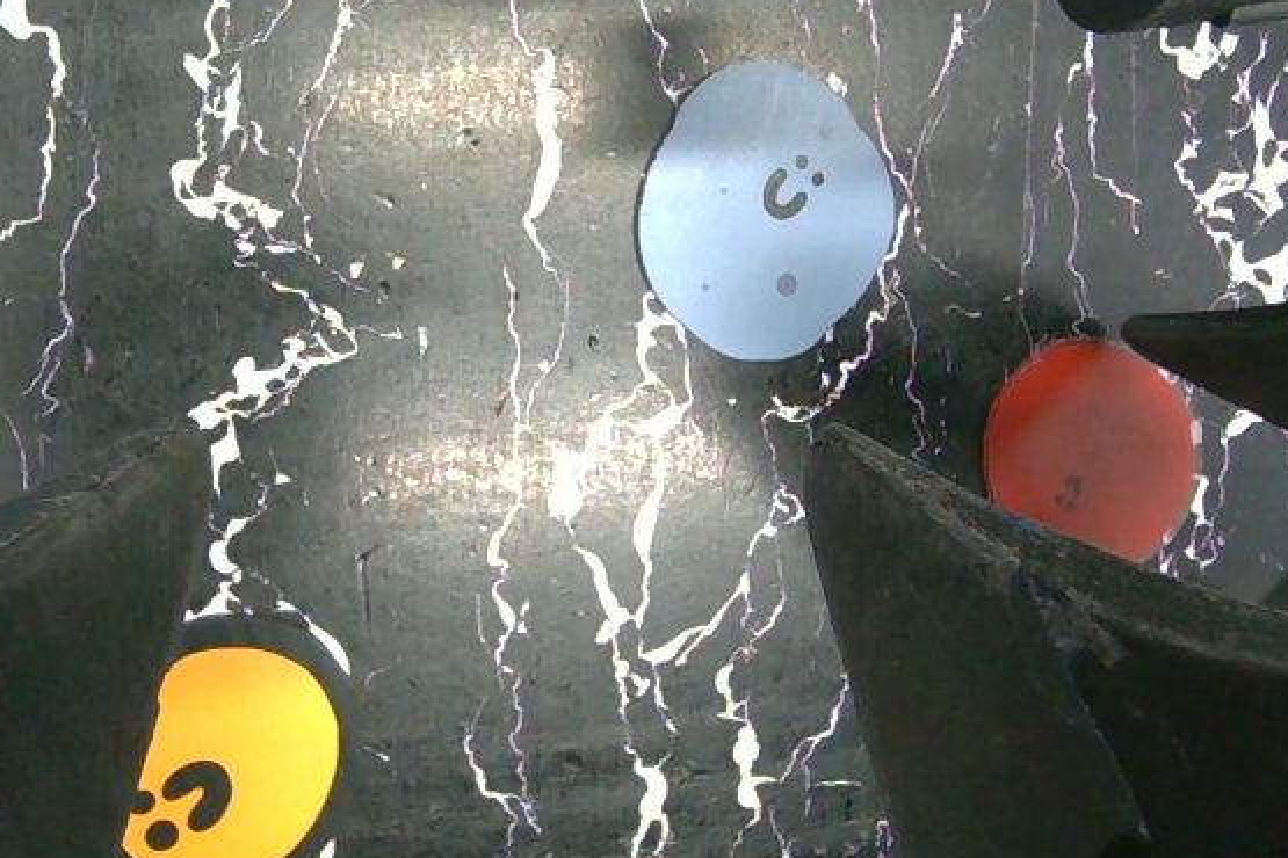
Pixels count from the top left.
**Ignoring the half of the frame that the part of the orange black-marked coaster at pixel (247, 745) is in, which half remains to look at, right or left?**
right

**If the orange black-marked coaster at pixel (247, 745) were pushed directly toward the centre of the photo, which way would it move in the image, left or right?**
right

